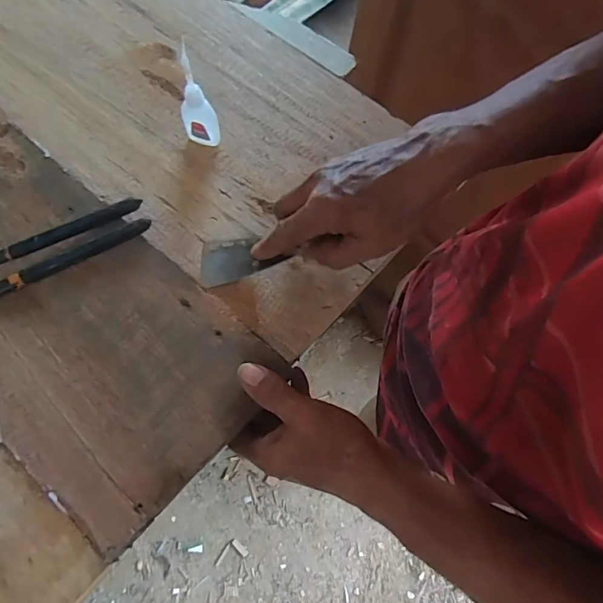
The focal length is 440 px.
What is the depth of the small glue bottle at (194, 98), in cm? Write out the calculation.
Opposite edges: (181, 38), (216, 146)
Real size: about 10.3 cm
Apparent size = sqrt((216 - 181)^2 + (146 - 38)^2) = 114 px
Depth = focal length * real size / apparent size = 440 * 10.3 / 114 = 39.8 cm
